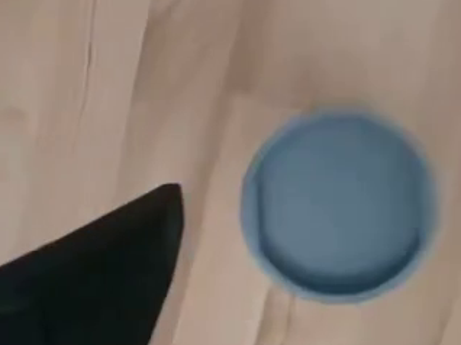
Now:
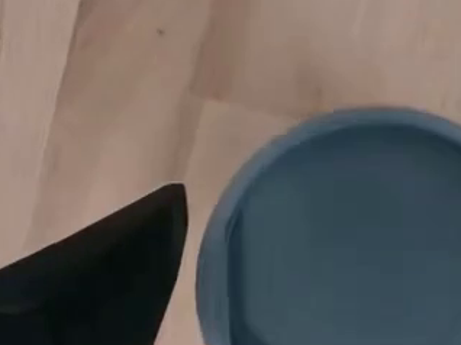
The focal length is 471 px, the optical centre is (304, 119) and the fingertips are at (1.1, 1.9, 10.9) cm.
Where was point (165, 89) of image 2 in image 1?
[207, 87]
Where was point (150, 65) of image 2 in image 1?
[196, 71]
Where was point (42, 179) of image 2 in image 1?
[123, 153]
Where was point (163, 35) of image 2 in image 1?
[205, 49]
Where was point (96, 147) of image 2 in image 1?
[160, 129]
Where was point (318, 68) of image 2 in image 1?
[315, 71]
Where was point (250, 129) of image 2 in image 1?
[266, 116]
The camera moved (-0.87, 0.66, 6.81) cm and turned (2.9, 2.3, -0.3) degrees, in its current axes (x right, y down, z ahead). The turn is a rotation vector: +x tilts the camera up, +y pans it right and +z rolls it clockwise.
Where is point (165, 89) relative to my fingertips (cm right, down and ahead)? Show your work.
Same point in image 1: (207, 87)
Lens distortion: small
Without the rotation = (207, 87) rotated by (-2.9, -2.3, 0.3) degrees = (187, 110)
Parallax in x = 187 − 165 = 22 px
Pixels from centre = 187 − 304 = -117 px
Depth = (focal length × move right − pixels from centre × move ahead) ÷ parallax = (471 × (-0.87) − (-117) × 6.81) ÷ 22 = (-409.77 − (-796.77)) ÷ 22 = 387 ÷ 22 = 17.6 cm
Right of the camera = (x − centre x) × depth ÷ focal length = (165 − 304) × 17.6 ÷ 471 = -5.2 cm
Down from the camera = (y − centre y) × depth ÷ focal length = (89 − 119) × 17.6 ÷ 471 = -1.1 cm
From the fingertips = (right, down, depth) − fingertips = (-5.2, -1.1, 17.6) − (1.1, 1.9, 10.9) = (-6.3, -3.0, 6.7) cm
Would the fingertips close on that exact spot? no
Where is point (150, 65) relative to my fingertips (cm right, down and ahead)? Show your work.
Same point in image 1: (196, 71)
Lens distortion: small
Without the rotation = (196, 71) rotated by (-2.9, -2.3, 0.3) degrees = (177, 94)
Parallax in y = 94 − 65 = 29 px
Pixels from centre = 94 − 119 = -25 px
Depth = (focal length × move down − pixels from centre × move ahead) ÷ parallax = (471 × 0.66 − (-25) × 6.81) ÷ 29 = (310.86 − (-170.25)) ÷ 29 = 481.11 ÷ 29 = 16.6 cm
Right of the camera = (x − centre x) × depth ÷ focal length = (150 − 304) × 16.6 ÷ 471 = -5.4 cm
Down from the camera = (y − centre y) × depth ÷ focal length = (65 − 119) × 16.6 ÷ 471 = -1.9 cm
From the fingertips = (right, down, depth) − fingertips = (-5.4, -1.9, 16.6) − (1.1, 1.9, 10.9) = (-6.5, -3.8, 5.7) cm
Would the fingertips close on that exact spot? no
